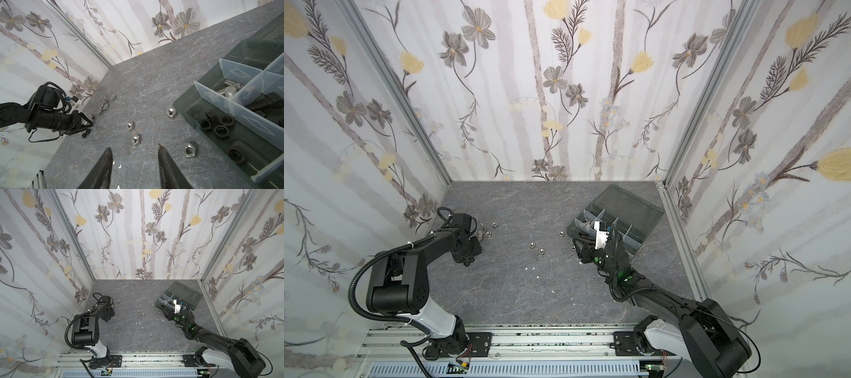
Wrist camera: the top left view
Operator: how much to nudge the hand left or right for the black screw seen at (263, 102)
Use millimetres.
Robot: 206 millimetres right
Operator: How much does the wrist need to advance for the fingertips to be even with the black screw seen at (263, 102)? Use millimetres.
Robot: About 83 millimetres
